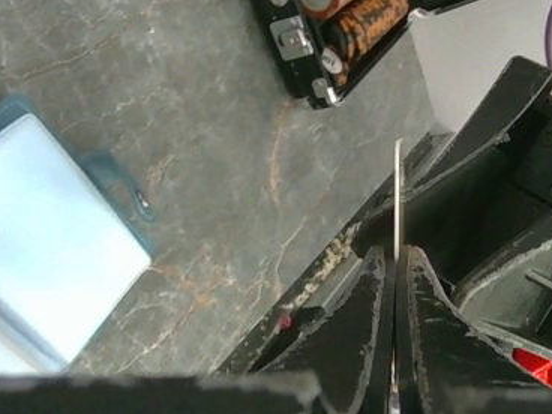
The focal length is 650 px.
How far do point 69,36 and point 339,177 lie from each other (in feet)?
0.853

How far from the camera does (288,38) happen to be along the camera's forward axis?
453mm

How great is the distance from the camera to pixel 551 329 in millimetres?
229

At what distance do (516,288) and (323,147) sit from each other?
0.332m

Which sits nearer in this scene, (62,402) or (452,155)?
(62,402)

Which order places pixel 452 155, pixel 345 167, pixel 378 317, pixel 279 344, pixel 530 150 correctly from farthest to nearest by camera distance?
pixel 345 167
pixel 279 344
pixel 530 150
pixel 452 155
pixel 378 317

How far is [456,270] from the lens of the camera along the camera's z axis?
0.251 m

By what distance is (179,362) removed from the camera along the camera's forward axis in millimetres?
380

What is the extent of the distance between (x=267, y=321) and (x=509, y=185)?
0.769 feet

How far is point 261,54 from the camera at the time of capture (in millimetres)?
474

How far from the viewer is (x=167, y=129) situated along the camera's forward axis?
39.1 cm

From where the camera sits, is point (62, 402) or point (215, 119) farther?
point (215, 119)

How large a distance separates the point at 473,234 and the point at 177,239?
191 mm

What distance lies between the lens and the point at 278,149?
0.478m

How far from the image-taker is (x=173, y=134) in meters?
0.395

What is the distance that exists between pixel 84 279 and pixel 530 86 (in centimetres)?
21.5

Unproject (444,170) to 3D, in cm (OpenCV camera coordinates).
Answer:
(6.1, -1.3, 22.8)

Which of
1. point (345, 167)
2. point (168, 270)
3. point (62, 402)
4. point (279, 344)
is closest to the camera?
point (62, 402)

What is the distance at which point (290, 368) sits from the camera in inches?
3.23

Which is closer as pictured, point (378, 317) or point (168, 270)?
point (378, 317)

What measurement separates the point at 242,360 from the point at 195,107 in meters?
0.161

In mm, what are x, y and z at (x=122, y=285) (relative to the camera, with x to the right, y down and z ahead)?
(-71, 37, 332)

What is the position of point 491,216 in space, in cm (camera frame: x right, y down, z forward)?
(8.7, 0.4, 25.3)
